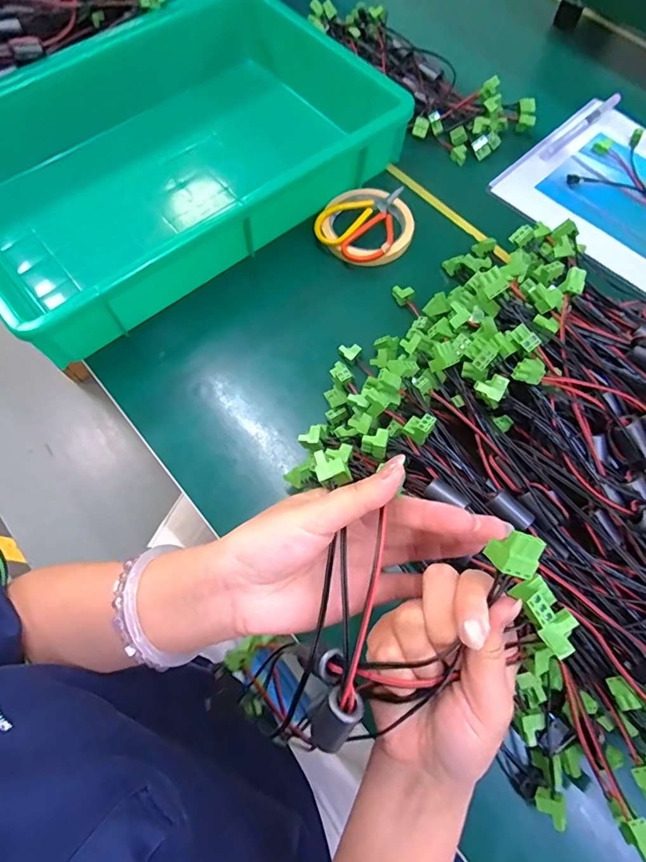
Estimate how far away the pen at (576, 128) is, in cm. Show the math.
Edge pixels: (540, 158), (620, 96)
Real size across the line of sight: about 11.8 cm
Size in pixels = sqrt((620 - 540)^2 + (158 - 96)^2) = 101 px
Focal length: about 460 px
Distance = focal length * real size / size in pixels = 460 * 11.8 / 101 = 53.7 cm
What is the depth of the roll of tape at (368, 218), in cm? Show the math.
Edge pixels: (313, 227), (415, 227)
Real size across the line of sight: about 10.7 cm
Size in pixels = 415 - 313 = 102 px
Distance = focal length * real size / size in pixels = 460 * 10.7 / 102 = 48.3 cm
